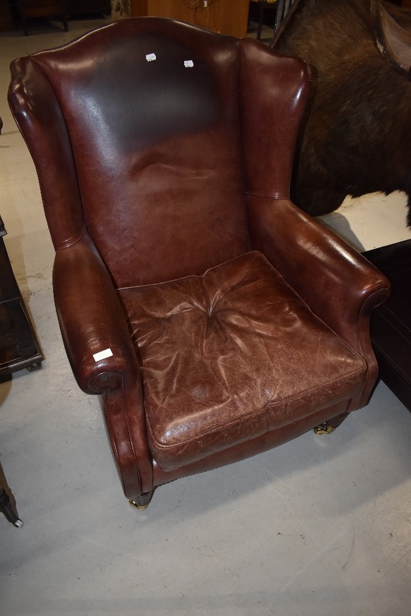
The depth of the chair back cushion near (147, 145) is 1.77 m.
The camera is separated from the seat cushion near (232, 358) by 1.63 m.
Of the point at (94, 358) and the point at (94, 205), the camera is farther from the point at (94, 205).
The distance between the camera and the point at (278, 358) comes out to 1.63 m.
From where the picture was taken, the point at (174, 332) is about 1.72 m away.
The distance from the seat cushion near (232, 358) to the chair back cushion near (147, 145) is 0.58 m.
